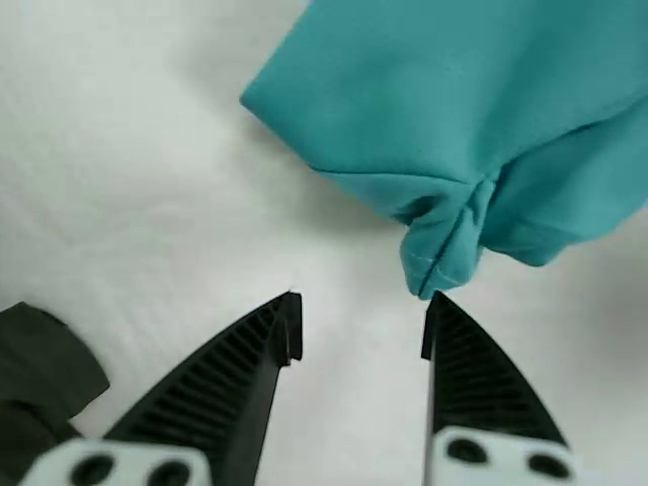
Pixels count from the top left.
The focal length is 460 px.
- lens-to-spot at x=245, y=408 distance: 9.0 cm
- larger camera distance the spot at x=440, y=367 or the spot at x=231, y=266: the spot at x=231, y=266
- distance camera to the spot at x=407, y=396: 19.9 cm
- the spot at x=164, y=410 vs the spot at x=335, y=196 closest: the spot at x=164, y=410
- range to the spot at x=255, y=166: 16.4 cm
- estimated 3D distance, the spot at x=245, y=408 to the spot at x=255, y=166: 9.6 cm
